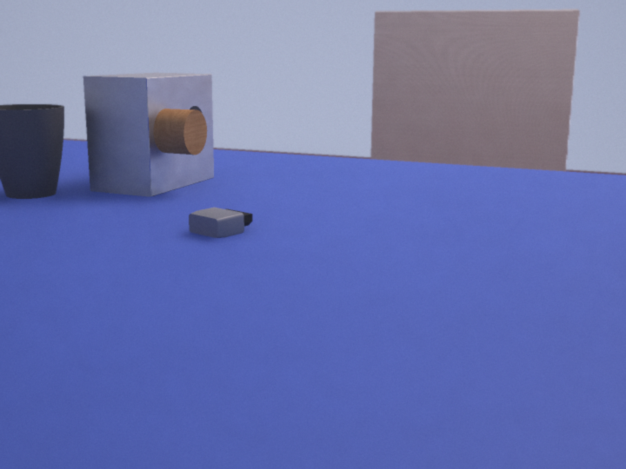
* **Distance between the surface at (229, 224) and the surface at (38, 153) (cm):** 18.2 centimeters
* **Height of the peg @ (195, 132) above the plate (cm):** 2.6 centimeters
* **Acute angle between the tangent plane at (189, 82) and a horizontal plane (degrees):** 90 degrees
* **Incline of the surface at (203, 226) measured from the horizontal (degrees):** 90 degrees
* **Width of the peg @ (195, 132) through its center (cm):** 3.3 centimeters
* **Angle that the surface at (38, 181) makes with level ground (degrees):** 77 degrees
